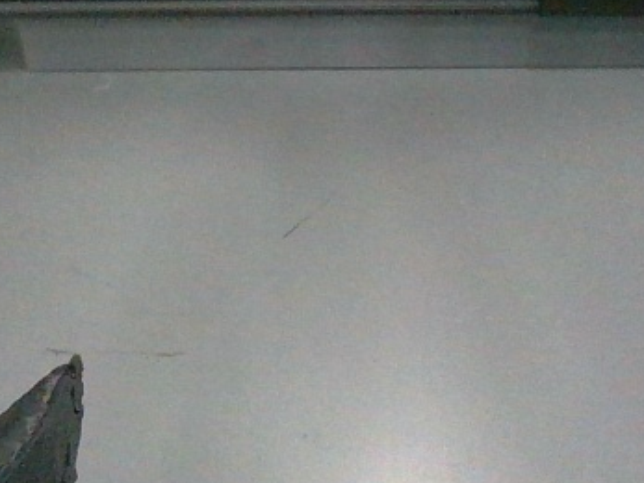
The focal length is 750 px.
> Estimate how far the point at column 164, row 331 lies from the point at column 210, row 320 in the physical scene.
About 63 mm apart.
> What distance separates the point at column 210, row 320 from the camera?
Depth: 1002 mm.
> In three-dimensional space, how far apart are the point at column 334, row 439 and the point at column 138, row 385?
About 250 mm.
